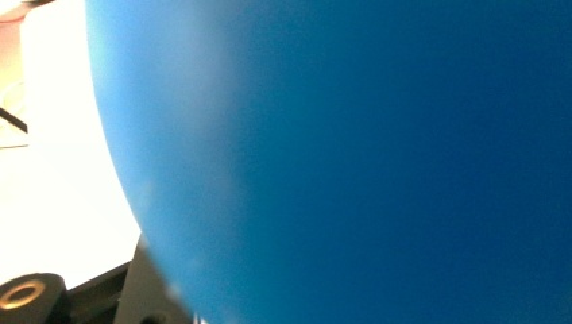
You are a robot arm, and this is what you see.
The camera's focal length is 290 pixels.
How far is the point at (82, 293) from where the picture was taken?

From where the picture was taken, the point at (82, 293) is about 67 millimeters away.

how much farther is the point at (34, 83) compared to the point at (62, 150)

Measured from the camera, the point at (34, 83) sits behind the point at (62, 150) by 65 millimeters.

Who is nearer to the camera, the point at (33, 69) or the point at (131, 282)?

The point at (33, 69) and the point at (131, 282) differ in depth, and the closer of them is the point at (131, 282).

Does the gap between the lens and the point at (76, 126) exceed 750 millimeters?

No

